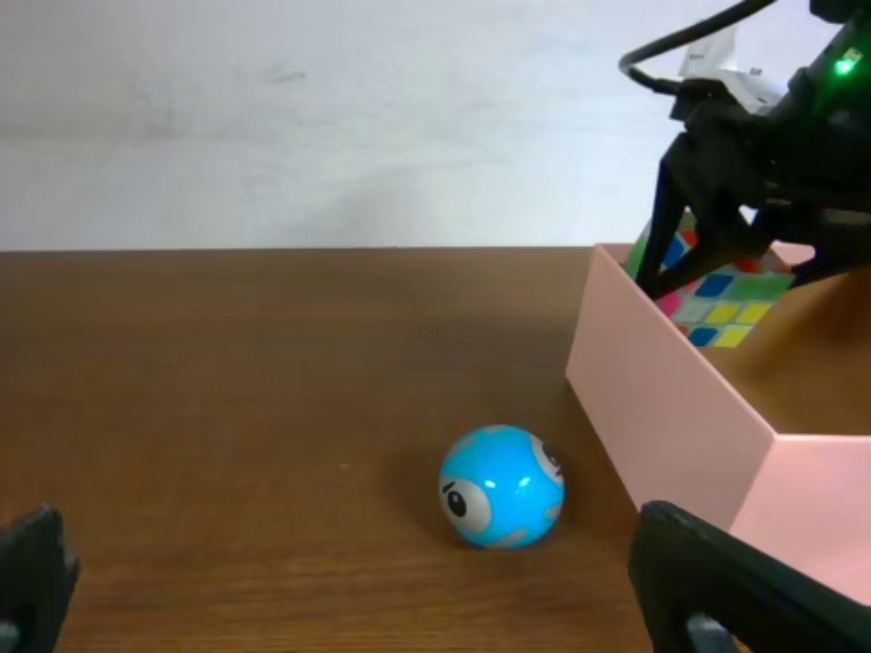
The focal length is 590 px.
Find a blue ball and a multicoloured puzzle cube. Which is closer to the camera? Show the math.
Blue ball: pixel (503, 483), depth ~ 26.5 cm
Multicoloured puzzle cube: pixel (715, 309), depth ~ 33.1 cm
Comparison: 26.5 < 33.1
Closer: blue ball
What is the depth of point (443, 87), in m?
0.55
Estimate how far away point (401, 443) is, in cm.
36.2
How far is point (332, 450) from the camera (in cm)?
35.5
